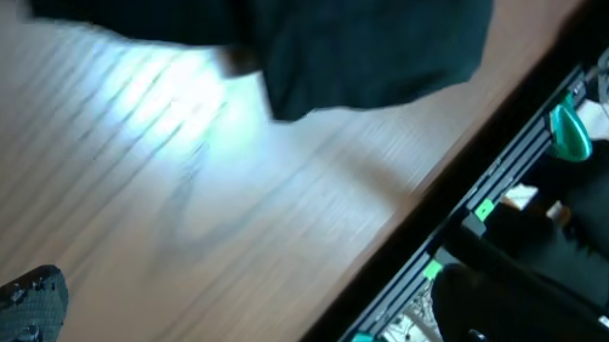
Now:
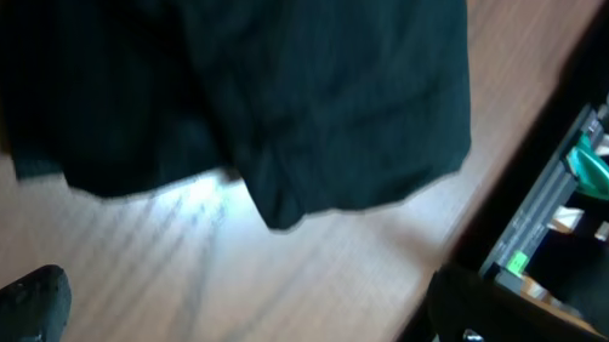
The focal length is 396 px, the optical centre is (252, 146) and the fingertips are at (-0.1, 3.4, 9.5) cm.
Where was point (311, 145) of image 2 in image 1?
[333, 27]
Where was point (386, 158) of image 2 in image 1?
[402, 53]
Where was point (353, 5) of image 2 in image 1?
out of view
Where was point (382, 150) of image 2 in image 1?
[400, 44]
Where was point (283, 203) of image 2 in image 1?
[293, 90]
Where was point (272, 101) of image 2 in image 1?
out of view
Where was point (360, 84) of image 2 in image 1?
out of view
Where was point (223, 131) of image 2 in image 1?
out of view
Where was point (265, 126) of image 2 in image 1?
out of view
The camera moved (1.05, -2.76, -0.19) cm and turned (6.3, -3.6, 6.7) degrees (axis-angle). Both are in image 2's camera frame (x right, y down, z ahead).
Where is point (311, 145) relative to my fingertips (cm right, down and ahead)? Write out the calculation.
Same point in image 1: (333, 27)
Lens distortion: small
Without the rotation = (333, 27) rotated by (-6.3, 3.6, -6.7) degrees = (345, 62)
Parallax in y = 62 - 145 = -83 px
Pixels from centre = 62 - 146 = -84 px
Depth = (focal length × move down - pixels from centre × move ahead) / parallax = (396 × (-2.76) - (-84) × (-0.19)) / (-83) = (-1092.96 - 15.96) / (-83) = -1108.92 / (-83) = 13.4 cm
Right of the camera = (x - centre x) × depth / focal length = (311 - 252) × 13.4 / 396 = 2.0 cm
Down from the camera = (y - centre y) × depth / focal length = (145 - 146) × 13.4 / 396 = 0.0 cm
From the fingertips = (right, down, depth) - fingertips = (2.0, 0.0, 13.4) - (-0.1, 3.4, 9.5) = (2.1, -3.4, 3.9) cm
Would closing now pinch that exact spot? no
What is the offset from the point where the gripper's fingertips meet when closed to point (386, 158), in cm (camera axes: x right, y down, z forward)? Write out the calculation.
Same point in image 1: (402, 53)
Lens distortion: small
Without the rotation = (402, 53) rotated by (-6.3, 3.6, -6.7) degrees = (418, 78)
Parallax in y = 78 - 158 = -80 px
Pixels from centre = 78 - 146 = -68 px
Depth = (focal length × move down - pixels from centre × move ahead) / parallax = (396 × (-2.76) - (-68) × (-0.19)) / (-80) = (-1092.96 - 12.92) / (-80) = -1105.88 / (-80) = 13.8 cm
Right of the camera = (x - centre x) × depth / focal length = (386 - 252) × 13.8 / 396 = 4.7 cm
Down from the camera = (y - centre y) × depth / focal length = (158 - 146) × 13.8 / 396 = 0.4 cm
From the fingertips = (right, down, depth) - fingertips = (4.7, 0.4, 13.8) - (-0.1, 3.4, 9.5) = (4.8, -3.0, 4.3) cm
Would closing now pinch that exact spot? no
